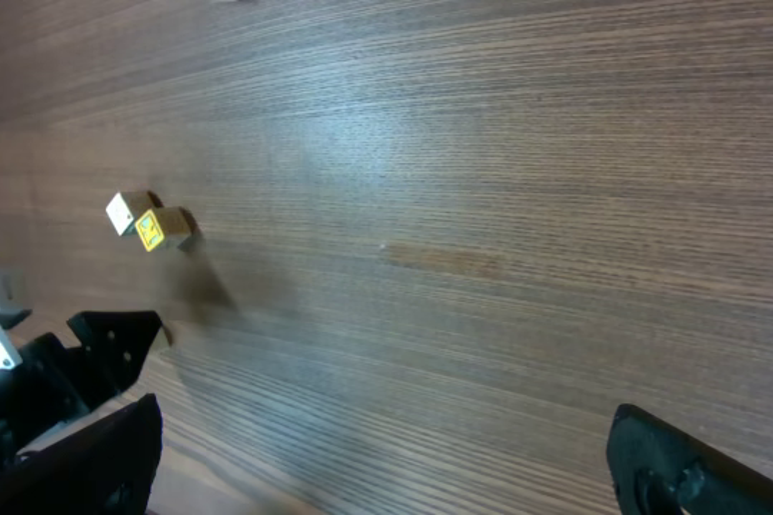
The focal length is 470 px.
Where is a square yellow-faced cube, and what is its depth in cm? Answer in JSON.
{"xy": [162, 226], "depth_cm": 39.9}
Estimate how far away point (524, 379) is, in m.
0.300
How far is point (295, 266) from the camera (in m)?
0.372
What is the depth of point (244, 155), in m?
0.376
